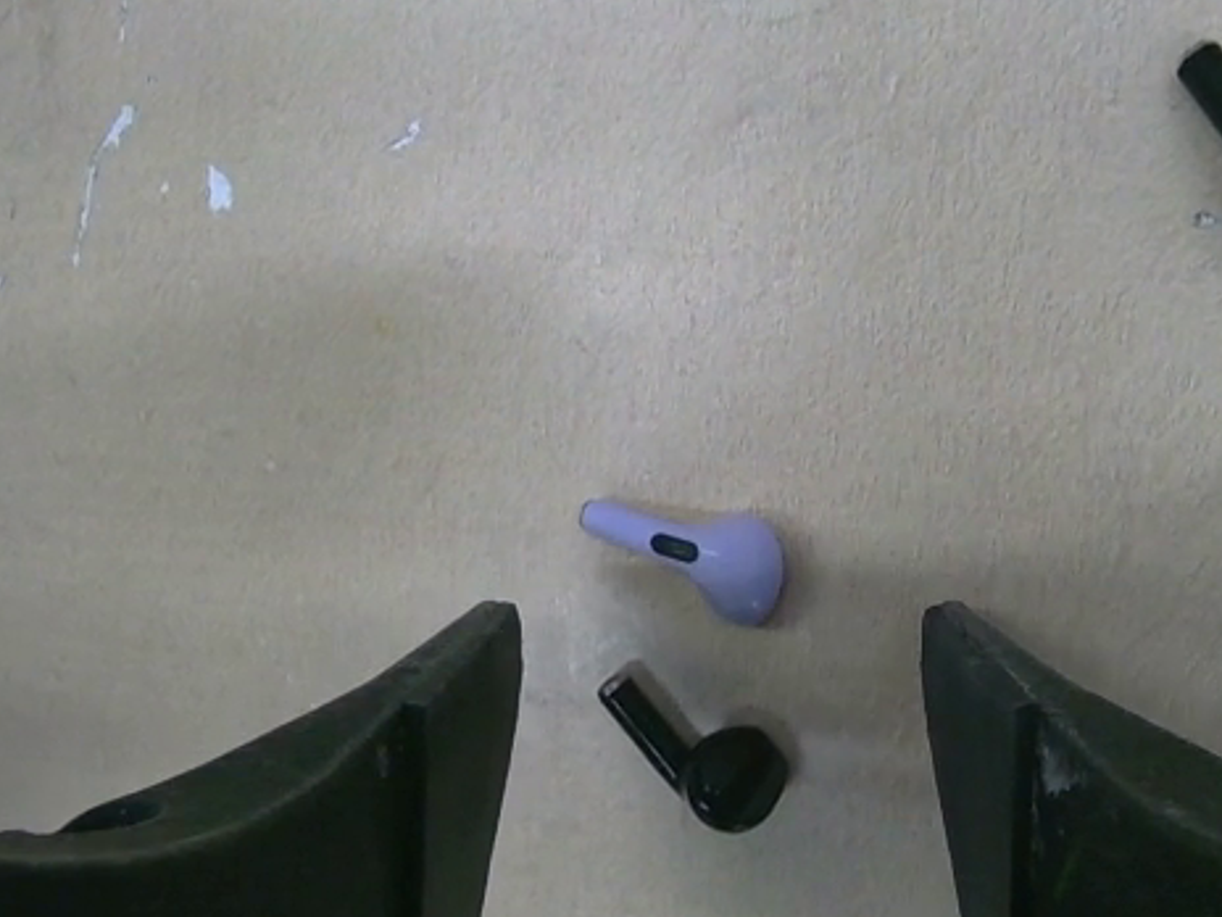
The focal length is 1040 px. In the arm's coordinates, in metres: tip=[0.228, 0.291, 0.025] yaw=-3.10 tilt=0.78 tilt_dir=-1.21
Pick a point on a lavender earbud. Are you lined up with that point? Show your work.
Lavender earbud: pixel (730, 557)
Where the gripper would land if lowered vertically: (736, 613)
Offset right in the image ≈ -0.001 m
Offset up in the image ≈ 0.008 m
Image right, in the arm's axes = (cos(yaw), sin(yaw)) = (cos(-3.10), sin(-3.10)) = (-0.999, -0.042)
Image up, in the arm's axes = (-sin(yaw), cos(yaw)) = (0.042, -0.999)
Move = offset right × image right + offset up × image up = -0.001 × (-0.999, -0.042) + 0.008 × (0.042, -0.999) = (0.001, -0.008) m
New position = tip + move = (0.228, 0.291) + (0.001, -0.008) = (0.229, 0.283) m
Length of the move = √(0.001² + (-0.008)²) = 0.008 m
Lined up (within 0.02 m)? 0.008 < 0.02, so yes
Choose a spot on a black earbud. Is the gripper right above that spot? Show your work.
Black earbud: pixel (730, 778)
Where the gripper would land if lowered vertically: (736, 613)
Offset right in the image ≈ -0.001 m
Offset up in the image ≈ -0.026 m
Image right, in the arm's axes = (cos(yaw), sin(yaw)) = (cos(-3.10), sin(-3.10)) = (-0.999, -0.042)
Image up, in the arm's axes = (-sin(yaw), cos(yaw)) = (0.042, -0.999)
Move = offset right × image right + offset up × image up = -0.001 × (-0.999, -0.042) + (-0.026) × (0.042, -0.999) = (0.000, 0.026) m
New position = tip + move = (0.228, 0.291) + (0.000, 0.026) = (0.228, 0.317) m
Length of the move = √(0.000² + 0.026²) = 0.026 m
Lined up (within 0.02 m)? 0.026 ≥ 0.02, so no
